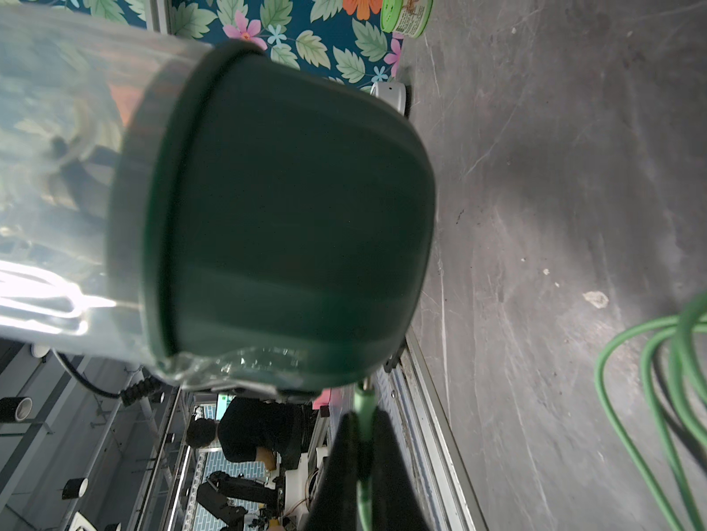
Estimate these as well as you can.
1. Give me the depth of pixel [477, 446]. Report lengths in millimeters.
256 mm from the camera.
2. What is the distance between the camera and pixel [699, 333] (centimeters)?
Approximately 12.7 cm.
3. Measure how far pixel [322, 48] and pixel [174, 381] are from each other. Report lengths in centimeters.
They're about 60.7 cm apart.
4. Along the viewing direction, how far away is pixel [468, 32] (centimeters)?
Maybe 31.3 cm.
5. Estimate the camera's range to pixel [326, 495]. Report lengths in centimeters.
It's 6.7 cm away.
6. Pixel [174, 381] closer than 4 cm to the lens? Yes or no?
no
